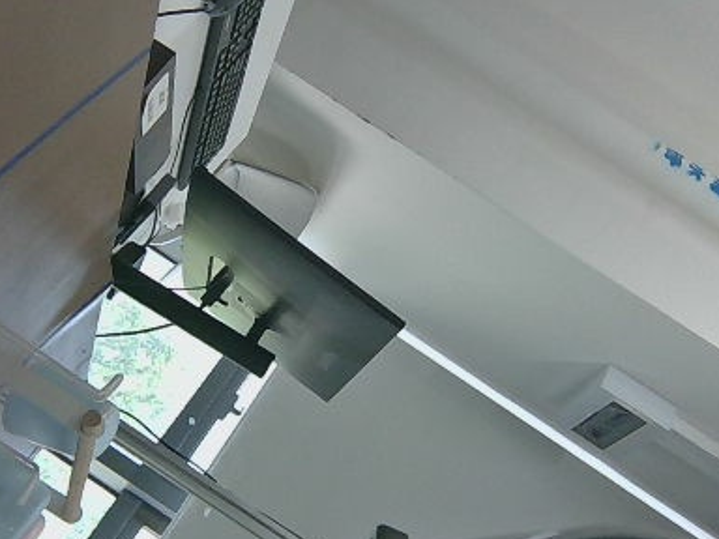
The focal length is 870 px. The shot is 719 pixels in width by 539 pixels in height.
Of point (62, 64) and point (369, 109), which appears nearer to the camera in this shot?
point (62, 64)

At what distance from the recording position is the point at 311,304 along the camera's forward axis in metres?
1.117

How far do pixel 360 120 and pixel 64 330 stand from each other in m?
1.503

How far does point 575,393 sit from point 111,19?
7.796 feet

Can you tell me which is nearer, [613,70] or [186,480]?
[186,480]

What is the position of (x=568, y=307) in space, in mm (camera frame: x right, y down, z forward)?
(605, 112, 2566)

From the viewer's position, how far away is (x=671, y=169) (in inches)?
98.13

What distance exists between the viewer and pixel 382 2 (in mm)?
2574

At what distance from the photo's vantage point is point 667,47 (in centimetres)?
264.1

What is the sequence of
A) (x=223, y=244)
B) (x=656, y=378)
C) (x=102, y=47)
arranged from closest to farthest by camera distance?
1. (x=102, y=47)
2. (x=223, y=244)
3. (x=656, y=378)

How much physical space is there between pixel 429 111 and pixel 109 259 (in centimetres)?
159.3

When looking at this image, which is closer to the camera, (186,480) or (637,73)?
(186,480)

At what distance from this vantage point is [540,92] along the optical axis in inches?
99.58

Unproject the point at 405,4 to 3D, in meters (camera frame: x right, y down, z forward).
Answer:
(0.131, -0.767, 2.546)

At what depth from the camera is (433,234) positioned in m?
2.617

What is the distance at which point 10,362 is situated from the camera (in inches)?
24.39

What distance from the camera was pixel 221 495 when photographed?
1.373 meters

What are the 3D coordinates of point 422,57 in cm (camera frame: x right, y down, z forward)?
(18.2, -62.0, 256.5)

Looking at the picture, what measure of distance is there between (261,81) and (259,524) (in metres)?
0.825

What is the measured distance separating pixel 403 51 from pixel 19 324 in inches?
73.27

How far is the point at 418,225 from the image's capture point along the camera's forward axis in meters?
2.614

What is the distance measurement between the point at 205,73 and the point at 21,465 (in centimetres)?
81.0

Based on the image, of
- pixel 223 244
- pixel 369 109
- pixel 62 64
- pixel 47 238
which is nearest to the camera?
pixel 62 64
